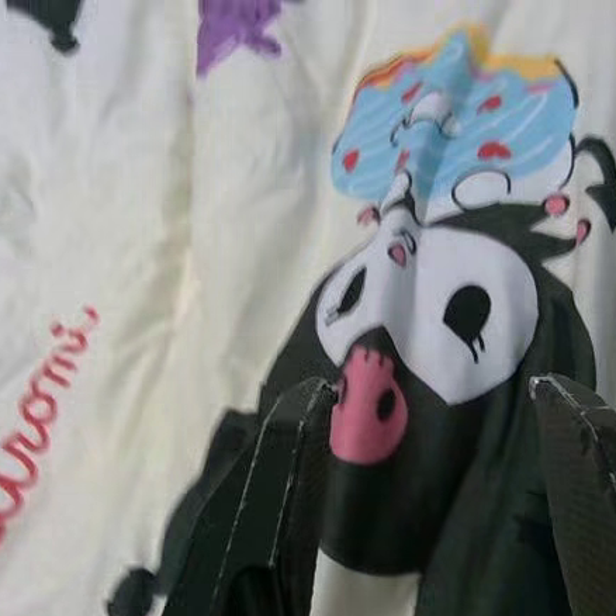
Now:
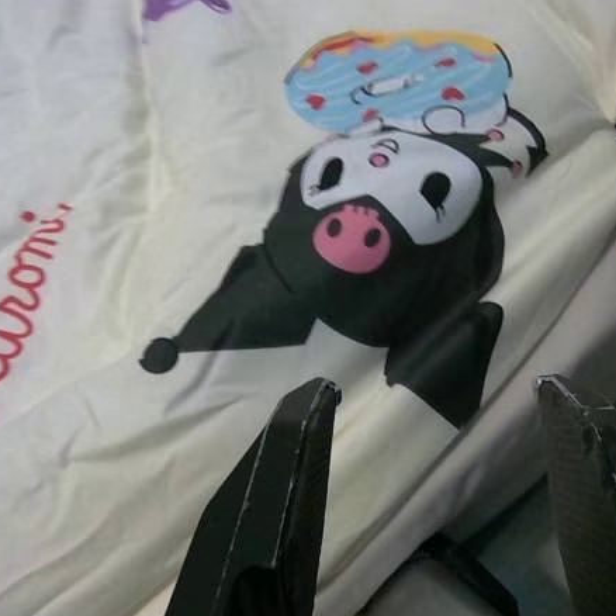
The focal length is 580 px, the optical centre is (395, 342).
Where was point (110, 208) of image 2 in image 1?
[135, 315]
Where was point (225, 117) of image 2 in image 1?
[272, 187]
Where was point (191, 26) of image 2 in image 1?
[247, 76]
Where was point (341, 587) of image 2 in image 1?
out of view
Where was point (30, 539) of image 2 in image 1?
out of view
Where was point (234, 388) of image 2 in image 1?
hidden
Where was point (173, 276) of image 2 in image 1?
[186, 414]
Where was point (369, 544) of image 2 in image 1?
out of view
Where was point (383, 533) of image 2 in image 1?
out of view
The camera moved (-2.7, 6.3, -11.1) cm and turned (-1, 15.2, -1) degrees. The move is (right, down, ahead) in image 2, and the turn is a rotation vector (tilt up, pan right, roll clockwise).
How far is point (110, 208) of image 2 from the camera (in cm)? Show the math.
In image 1: (135, 315)
Lens distortion: small
Corrected for the turn = (135, 315) rotated by (1, -15.2, 1) degrees = (-80, 292)
Shift in x = -80 - 110 = -190 px
Pixels from centre = -80 - 395 = -475 px
Depth = (focal length * move right - pixels from centre * move ahead) / shift = (580 * (-2.7) - (-475) * (-11.1)) / (-190) = (-1566 - 5272.5) / (-190) = -6838.5 / (-190) = 36.0 cm
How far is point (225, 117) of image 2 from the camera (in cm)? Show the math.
In image 1: (272, 187)
Lens distortion: small
Corrected for the turn = (272, 187) rotated by (1, -15.2, 1) degrees = (99, 156)
Shift in x = 99 - 225 = -126 px
Pixels from centre = 99 - 395 = -296 px
Depth = (focal length * move right - pixels from centre * move ahead) / shift = (580 * (-2.7) - (-296) * (-11.1)) / (-126) = (-1566 - 3285.6) / (-126) = -4851.6 / (-126) = 38.5 cm
